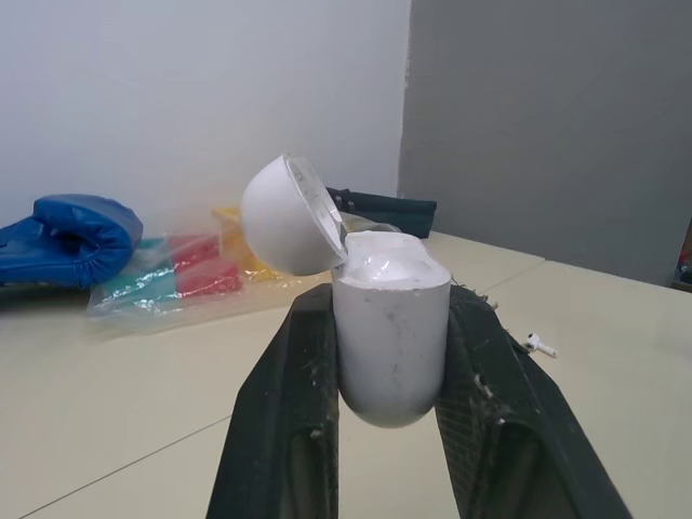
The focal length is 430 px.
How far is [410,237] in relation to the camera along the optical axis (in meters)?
0.083

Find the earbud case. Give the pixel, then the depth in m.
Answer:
[388, 336], 0.069 m

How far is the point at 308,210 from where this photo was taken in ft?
0.226

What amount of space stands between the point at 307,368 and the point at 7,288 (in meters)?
0.566

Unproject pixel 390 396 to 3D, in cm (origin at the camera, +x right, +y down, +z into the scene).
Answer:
(0.7, 2.3, 7.2)

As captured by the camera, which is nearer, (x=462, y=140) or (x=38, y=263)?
(x=38, y=263)

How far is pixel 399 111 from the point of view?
920 millimetres

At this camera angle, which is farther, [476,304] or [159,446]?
[159,446]

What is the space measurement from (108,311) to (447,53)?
76.8 cm

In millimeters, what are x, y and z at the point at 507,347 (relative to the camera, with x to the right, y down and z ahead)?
(26, 14, 67)

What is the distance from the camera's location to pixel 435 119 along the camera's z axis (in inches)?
34.76

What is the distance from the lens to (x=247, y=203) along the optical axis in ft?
0.239

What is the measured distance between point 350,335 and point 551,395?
3.2cm

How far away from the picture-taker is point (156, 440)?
270 millimetres

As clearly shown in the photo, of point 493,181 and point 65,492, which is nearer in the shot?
point 65,492

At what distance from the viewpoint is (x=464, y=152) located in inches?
33.62

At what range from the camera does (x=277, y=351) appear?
0.069 m

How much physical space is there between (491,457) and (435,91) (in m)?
0.909
